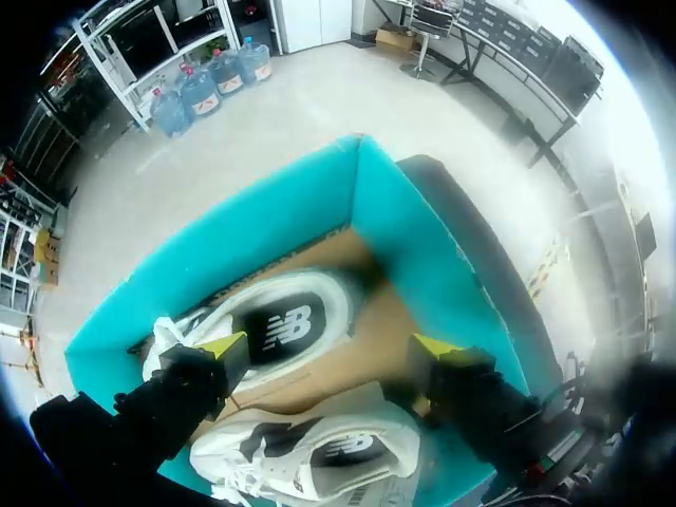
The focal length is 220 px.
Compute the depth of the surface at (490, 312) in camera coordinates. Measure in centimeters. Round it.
11 centimeters
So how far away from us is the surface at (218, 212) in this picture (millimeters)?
125 millimeters
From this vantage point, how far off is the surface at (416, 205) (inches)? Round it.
5 inches
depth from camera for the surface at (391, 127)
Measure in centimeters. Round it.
131 centimeters
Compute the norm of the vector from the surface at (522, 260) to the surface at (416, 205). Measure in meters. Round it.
1.50 meters
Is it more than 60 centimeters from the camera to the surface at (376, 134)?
yes
